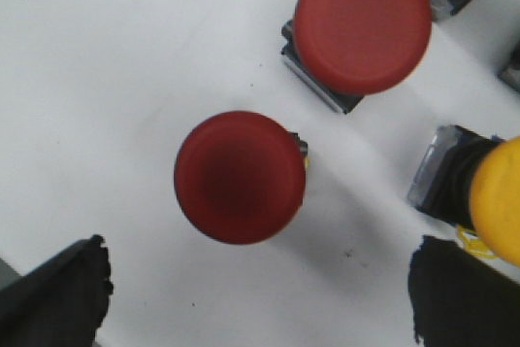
Only counting the approach direction, the red button at (363, 12) is forward of the fingertip plane by 4.2 cm.
The horizontal offset in the image from the tool tip to the red button at (363, 12) is 2.9 cm to the right.
In the wrist camera image, pointing straight at the red button at (363, 12) requires the gripper to move up.
